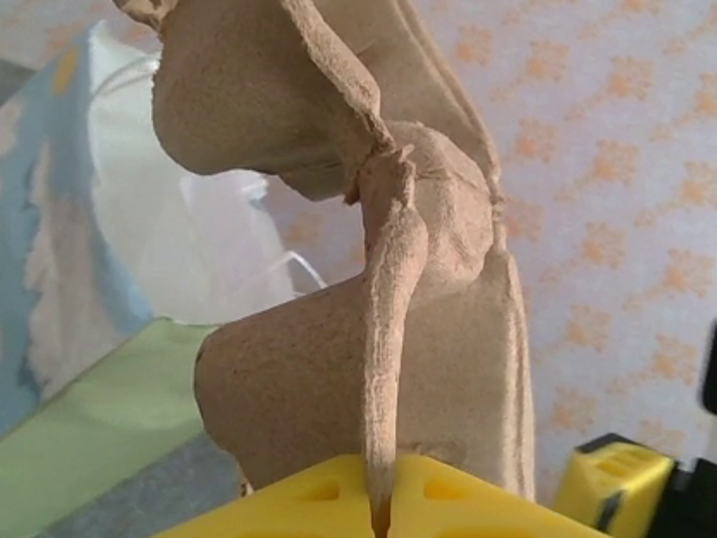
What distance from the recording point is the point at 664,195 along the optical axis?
0.722 metres

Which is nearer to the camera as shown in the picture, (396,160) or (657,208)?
(396,160)

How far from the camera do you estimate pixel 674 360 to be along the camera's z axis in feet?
2.376

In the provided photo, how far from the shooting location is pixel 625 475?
9.16 inches

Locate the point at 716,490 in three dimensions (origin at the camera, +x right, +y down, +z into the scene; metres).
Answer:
(0.137, 0.085, 0.258)

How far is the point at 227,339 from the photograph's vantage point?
123 mm

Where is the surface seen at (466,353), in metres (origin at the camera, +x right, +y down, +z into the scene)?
(0.019, 0.015, 0.118)

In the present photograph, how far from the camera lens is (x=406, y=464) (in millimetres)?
87

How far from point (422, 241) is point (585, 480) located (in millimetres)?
163

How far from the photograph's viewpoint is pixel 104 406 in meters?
0.327

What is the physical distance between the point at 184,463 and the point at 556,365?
414mm

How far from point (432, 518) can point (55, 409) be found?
0.944 ft

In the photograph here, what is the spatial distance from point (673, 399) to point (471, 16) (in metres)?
0.498

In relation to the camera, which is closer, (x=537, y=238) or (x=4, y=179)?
(x=4, y=179)

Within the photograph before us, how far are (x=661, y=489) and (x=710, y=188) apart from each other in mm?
547

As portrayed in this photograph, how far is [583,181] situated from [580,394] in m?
0.240

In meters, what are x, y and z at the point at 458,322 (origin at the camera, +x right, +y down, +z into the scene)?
(0.018, 0.009, 0.119)

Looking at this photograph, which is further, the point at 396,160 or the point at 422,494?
the point at 396,160

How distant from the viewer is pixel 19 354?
33.1 cm

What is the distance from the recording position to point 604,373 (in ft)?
2.466

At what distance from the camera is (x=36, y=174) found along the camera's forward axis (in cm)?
36.0

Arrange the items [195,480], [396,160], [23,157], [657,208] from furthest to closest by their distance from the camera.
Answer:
[657,208] > [195,480] > [23,157] > [396,160]

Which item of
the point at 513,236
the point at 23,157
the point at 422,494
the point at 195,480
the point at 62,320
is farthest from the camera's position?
the point at 513,236
